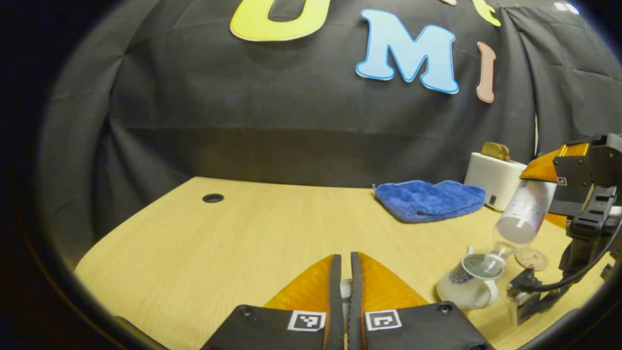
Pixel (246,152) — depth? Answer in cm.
About 61 cm from the camera.
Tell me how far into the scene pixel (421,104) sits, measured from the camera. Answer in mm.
About 559 mm from the camera.
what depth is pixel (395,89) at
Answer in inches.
21 in from the camera.
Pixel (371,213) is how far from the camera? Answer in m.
About 0.48 m from the camera.
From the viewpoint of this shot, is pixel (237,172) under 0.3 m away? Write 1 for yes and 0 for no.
0
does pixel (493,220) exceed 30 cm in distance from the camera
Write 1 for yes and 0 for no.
1
